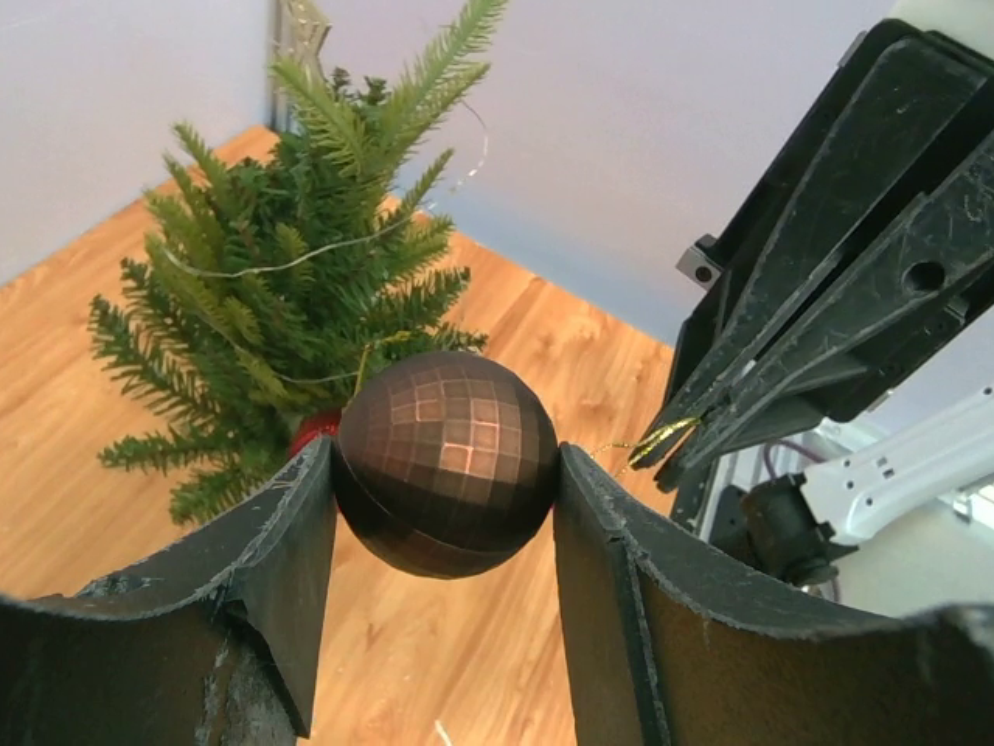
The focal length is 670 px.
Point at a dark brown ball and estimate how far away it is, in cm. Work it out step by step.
Location: (448, 449)
Opposite edges: (446, 353), (446, 577)
Size in the image = 577 − 353 = 224 px
Actual size ≈ 4.5 cm
Depth = focal length × actual size ÷ size in the image = 670 × 4.5 ÷ 224 = 13.5 cm
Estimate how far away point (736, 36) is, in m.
0.656
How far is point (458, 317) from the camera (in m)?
0.804
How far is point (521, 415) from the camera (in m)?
0.133
